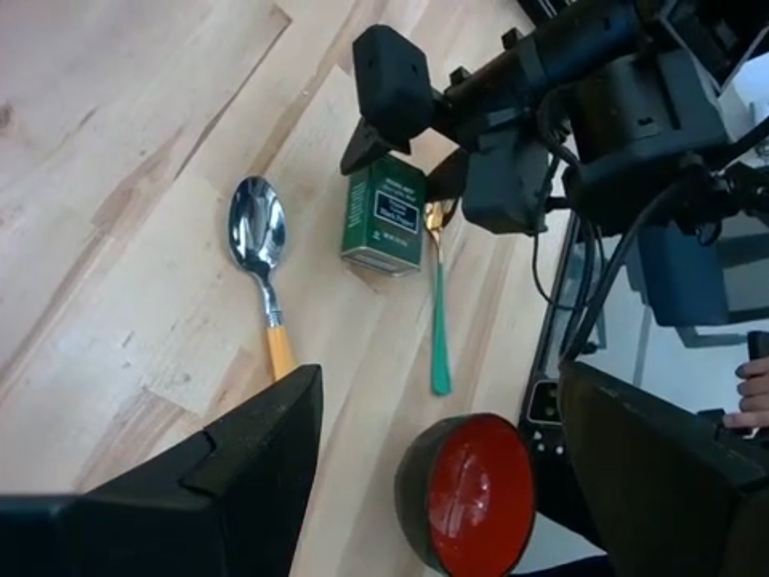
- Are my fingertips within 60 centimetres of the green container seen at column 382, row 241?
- yes
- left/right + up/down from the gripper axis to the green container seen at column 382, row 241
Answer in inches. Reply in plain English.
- To line the gripper up with the green container seen at column 382, row 241 in its own frame, it should move 0.8 inches to the left and 1.5 inches down.
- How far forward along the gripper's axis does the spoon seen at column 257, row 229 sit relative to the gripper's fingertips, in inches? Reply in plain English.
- Projected onto the approach axis, the distance from the fingertips to the spoon seen at column 257, row 229 comes to 8.9 inches.
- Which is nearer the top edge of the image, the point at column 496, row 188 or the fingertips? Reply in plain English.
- The point at column 496, row 188 is nearer the top of the image than the fingertips.
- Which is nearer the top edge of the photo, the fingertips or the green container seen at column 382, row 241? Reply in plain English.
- The green container seen at column 382, row 241 is nearer the top of the photo than the fingertips.
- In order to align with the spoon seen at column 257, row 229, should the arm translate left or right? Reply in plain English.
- To grasp the spoon seen at column 257, row 229, the jaws have to slide left.
